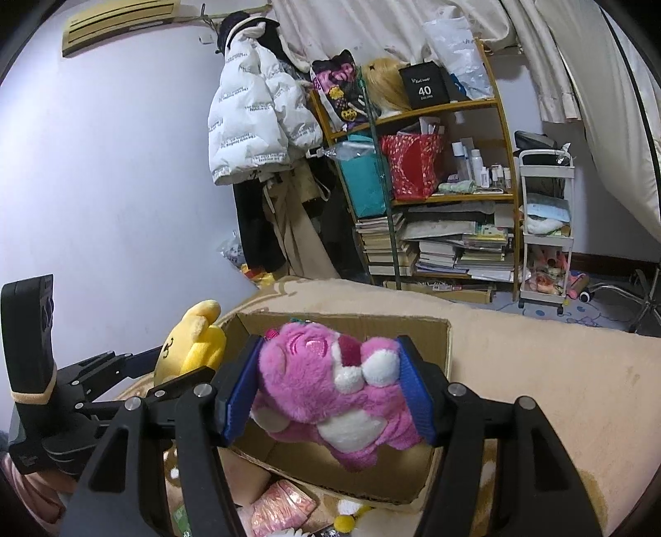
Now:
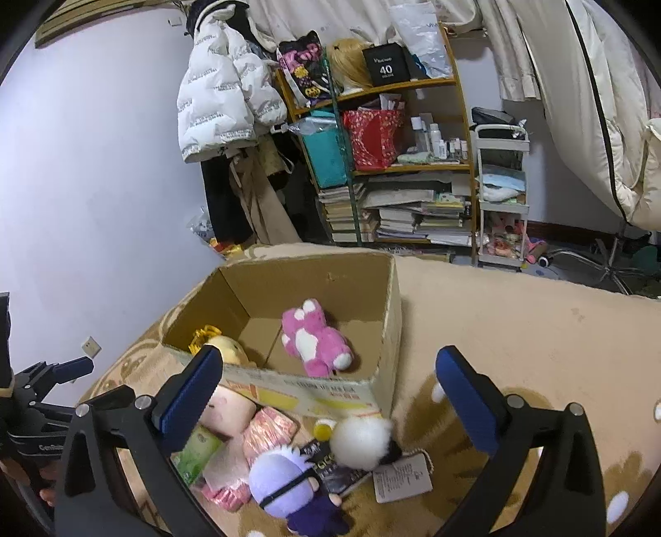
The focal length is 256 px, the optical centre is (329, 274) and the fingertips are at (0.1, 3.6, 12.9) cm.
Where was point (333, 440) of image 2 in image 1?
[355, 531]
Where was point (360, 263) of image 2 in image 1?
[406, 327]
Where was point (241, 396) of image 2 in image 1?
[254, 465]
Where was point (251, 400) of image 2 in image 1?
[266, 470]
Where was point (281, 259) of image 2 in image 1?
[309, 314]
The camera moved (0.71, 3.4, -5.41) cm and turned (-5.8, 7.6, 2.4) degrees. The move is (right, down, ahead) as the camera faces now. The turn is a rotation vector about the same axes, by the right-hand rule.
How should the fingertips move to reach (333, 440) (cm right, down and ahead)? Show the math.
Match in image 1: (355, 531)
Lens distortion: too large to triangulate
Depth ≈ 18.5 cm
Right of the camera ≈ 0.3 cm
Down from the camera ≈ 14.2 cm
Offset = (right, down, depth) - fingertips = (0.3, 14.2, 18.5) - (0.1, 3.6, 12.9) = (0.2, 10.6, 5.6) cm
Between the fingers? no
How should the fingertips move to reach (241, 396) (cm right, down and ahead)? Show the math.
Match in image 1: (254, 465)
Lens distortion: too large to triangulate
Depth ≈ 25.2 cm
Right of the camera ≈ -9.9 cm
Down from the camera ≈ 13.8 cm
Offset = (right, down, depth) - fingertips = (-9.9, 13.8, 25.2) - (0.1, 3.6, 12.9) = (-10.0, 10.2, 12.3) cm
Between the fingers? no
